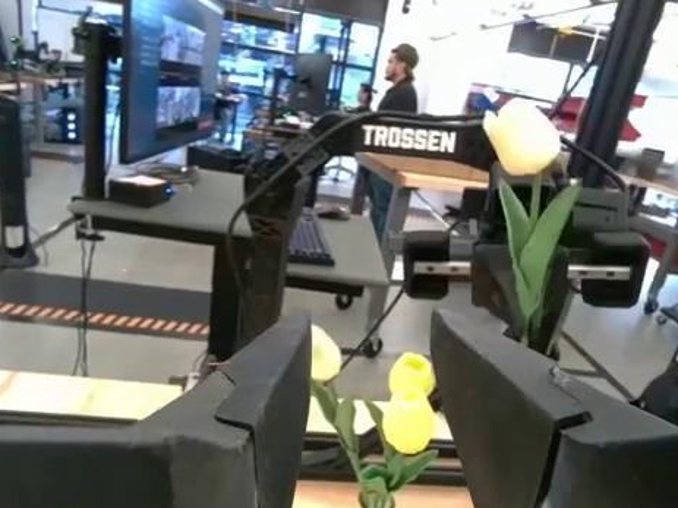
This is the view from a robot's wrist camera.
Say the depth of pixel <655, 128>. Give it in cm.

412.4cm

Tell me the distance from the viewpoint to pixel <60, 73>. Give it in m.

4.860m

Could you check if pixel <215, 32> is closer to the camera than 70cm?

no

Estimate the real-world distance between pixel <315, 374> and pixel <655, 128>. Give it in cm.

480.1cm

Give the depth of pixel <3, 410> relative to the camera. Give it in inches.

24.5in

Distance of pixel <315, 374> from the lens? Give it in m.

0.367m

